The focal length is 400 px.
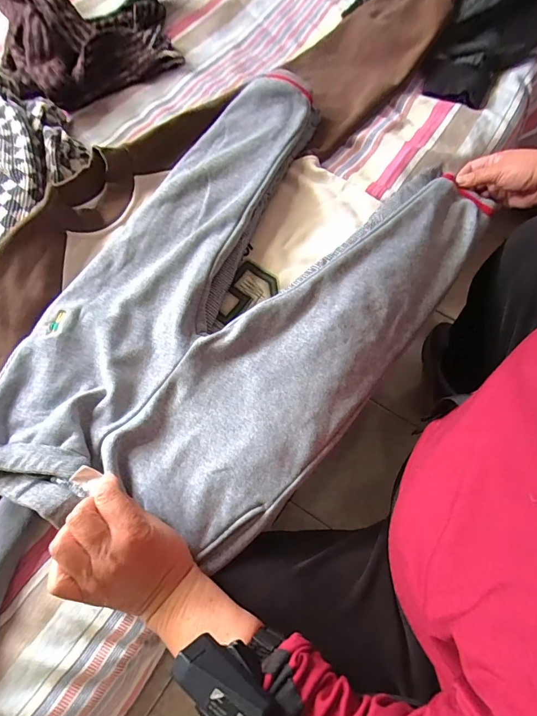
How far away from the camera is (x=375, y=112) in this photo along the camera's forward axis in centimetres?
64.9

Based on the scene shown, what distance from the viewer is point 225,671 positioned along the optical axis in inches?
9.80

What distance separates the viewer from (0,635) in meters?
0.355

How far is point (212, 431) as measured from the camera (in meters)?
0.419

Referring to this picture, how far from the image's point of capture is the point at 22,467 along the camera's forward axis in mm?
362

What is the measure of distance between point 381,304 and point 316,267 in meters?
0.092

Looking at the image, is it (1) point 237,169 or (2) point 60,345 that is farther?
(1) point 237,169

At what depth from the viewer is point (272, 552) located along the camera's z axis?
0.397 meters

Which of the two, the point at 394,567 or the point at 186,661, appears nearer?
the point at 186,661

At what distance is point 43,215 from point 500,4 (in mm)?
717

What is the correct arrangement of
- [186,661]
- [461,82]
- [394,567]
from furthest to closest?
[461,82]
[394,567]
[186,661]

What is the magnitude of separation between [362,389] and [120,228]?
14.87 inches

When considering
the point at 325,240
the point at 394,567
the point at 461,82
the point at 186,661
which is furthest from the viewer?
the point at 461,82

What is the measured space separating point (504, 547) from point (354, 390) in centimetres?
25.7

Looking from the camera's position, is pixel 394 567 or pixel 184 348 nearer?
pixel 394 567

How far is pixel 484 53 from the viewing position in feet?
2.169

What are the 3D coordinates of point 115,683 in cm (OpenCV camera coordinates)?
(-15.3, 32.8, 36.4)

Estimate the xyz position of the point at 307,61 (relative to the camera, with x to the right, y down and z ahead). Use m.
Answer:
(0.065, -0.463, 0.691)

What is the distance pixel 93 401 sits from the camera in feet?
1.391

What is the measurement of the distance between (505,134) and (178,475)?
0.692m

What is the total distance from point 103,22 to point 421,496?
2.714ft

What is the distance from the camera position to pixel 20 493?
0.357 m

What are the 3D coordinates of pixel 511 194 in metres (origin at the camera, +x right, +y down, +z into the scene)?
(0.334, -0.216, 0.559)
